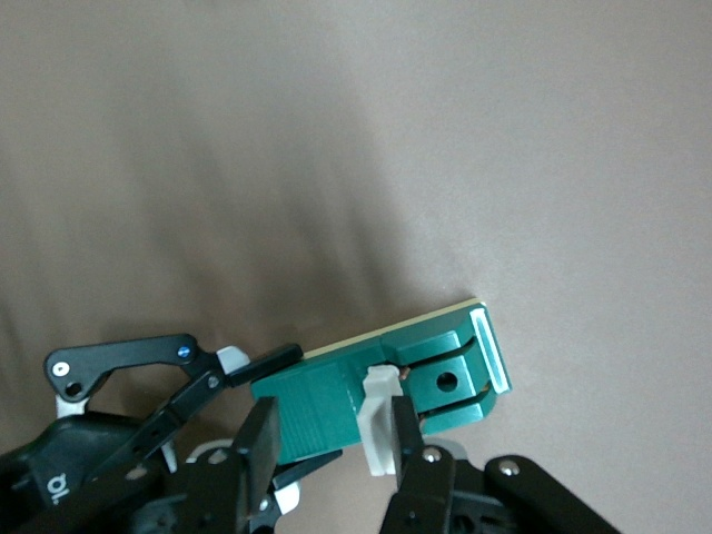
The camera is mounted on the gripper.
(1) How far is the point at (x=260, y=485) from where the picture was taken? Tell me briefly.
Solution: Close to 138 millimeters.
(2) closer to camera: the point at (x=35, y=220) or the point at (x=287, y=375)? Tell me briefly.
Solution: The point at (x=287, y=375) is in front.
(3) is the camera less than 340 millimeters away from the point at (x=270, y=436)
Return a boolean.
Solution: True
(4) What's the distance to the point at (x=135, y=167) from the camera position? Tell me briefly.
Solution: 235 millimeters from the camera.
(5) The point at (x=631, y=303) — depth? Tell me briefly.
Solution: Its depth is about 221 millimeters.
(6) Would you say the point at (x=435, y=396) lies more than 120 millimeters from where the camera is? Return a boolean.
Solution: True
